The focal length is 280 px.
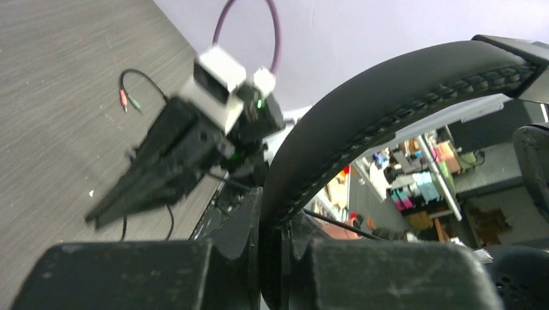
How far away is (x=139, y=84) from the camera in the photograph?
2.025ft

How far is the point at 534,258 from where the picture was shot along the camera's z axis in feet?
0.509

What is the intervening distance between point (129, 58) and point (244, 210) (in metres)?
0.651

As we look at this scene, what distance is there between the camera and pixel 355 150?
0.077m

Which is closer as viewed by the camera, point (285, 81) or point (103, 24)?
point (103, 24)

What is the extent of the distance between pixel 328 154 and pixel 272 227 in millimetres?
31

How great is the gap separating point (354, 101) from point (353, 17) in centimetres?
73.0

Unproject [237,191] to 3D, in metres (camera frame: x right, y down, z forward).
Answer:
(-0.093, 0.088, 0.706)

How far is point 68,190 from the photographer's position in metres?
0.433

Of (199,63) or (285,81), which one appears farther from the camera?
(285,81)

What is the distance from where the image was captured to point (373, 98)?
0.076 meters

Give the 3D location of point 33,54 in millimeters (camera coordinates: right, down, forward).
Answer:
(-407, -173, 469)

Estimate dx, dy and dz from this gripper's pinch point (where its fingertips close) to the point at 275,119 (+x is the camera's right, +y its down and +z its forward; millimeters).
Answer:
(4, -62, 184)

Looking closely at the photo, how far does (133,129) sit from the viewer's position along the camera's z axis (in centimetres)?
56.4

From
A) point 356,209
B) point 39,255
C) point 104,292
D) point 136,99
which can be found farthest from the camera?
point 356,209

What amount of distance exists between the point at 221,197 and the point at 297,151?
607mm

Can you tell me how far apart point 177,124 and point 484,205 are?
14.208 ft

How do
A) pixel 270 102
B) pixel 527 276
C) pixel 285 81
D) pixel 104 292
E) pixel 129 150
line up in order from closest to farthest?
pixel 104 292 < pixel 527 276 < pixel 270 102 < pixel 129 150 < pixel 285 81

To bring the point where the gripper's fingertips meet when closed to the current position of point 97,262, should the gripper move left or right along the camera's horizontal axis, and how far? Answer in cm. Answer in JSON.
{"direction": "left", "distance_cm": 1.8}

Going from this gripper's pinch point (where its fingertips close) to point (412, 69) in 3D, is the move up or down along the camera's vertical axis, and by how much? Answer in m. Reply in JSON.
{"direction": "up", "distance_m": 0.042}

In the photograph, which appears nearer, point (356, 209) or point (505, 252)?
point (505, 252)

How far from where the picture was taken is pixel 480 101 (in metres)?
0.752

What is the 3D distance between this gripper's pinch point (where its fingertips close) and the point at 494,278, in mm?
136

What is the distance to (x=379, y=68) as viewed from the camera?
83 millimetres

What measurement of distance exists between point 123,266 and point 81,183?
51.5 cm

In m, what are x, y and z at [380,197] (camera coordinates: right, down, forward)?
(0.580, 0.225, 1.520)

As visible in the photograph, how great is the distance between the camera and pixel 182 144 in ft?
0.832
